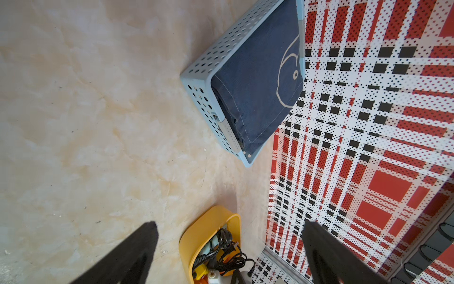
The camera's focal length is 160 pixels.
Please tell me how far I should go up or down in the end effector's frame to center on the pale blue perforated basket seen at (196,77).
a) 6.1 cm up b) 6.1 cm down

a

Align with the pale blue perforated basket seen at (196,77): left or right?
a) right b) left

b

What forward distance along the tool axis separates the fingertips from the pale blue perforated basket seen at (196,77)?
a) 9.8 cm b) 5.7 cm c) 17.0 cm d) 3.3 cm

c

